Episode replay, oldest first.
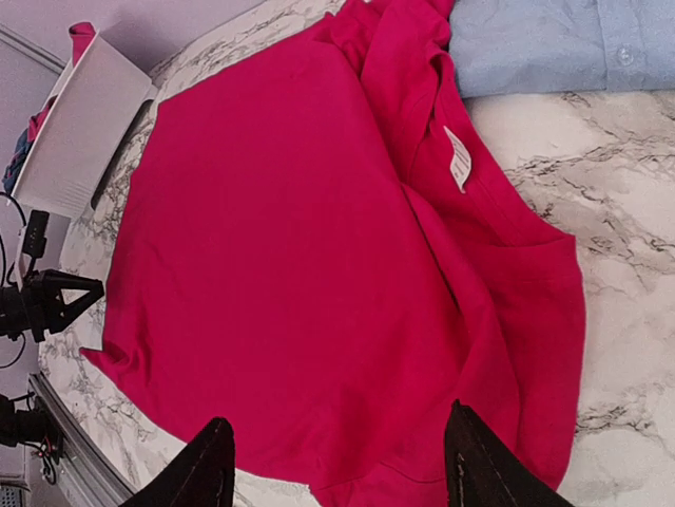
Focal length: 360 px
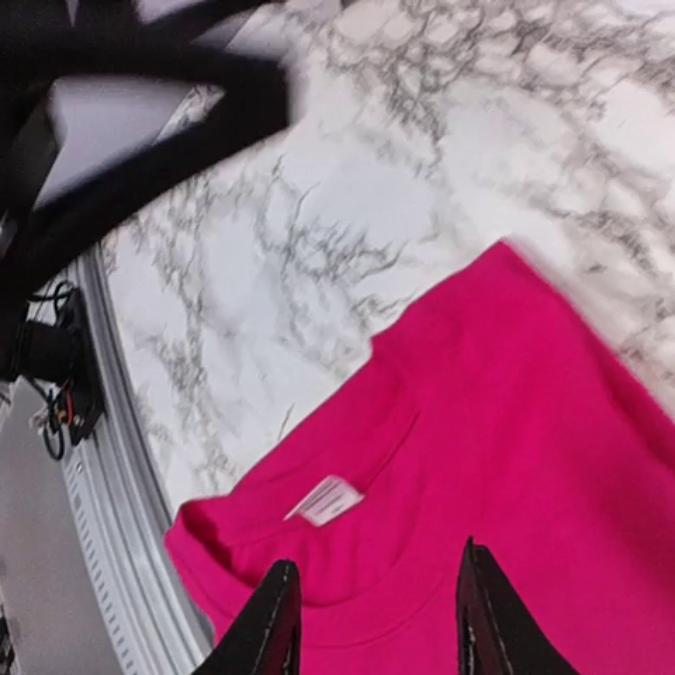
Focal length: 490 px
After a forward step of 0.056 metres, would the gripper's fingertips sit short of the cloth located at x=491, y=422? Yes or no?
Yes
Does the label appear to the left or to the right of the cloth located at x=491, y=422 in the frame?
Left
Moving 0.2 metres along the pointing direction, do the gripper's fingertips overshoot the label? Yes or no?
Yes
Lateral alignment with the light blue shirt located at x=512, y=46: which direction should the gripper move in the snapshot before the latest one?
Right
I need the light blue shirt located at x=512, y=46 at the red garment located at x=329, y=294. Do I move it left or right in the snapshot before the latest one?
Left
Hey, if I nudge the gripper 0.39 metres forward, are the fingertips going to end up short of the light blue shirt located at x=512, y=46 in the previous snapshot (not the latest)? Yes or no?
No
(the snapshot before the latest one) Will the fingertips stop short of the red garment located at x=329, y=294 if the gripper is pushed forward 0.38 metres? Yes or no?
No
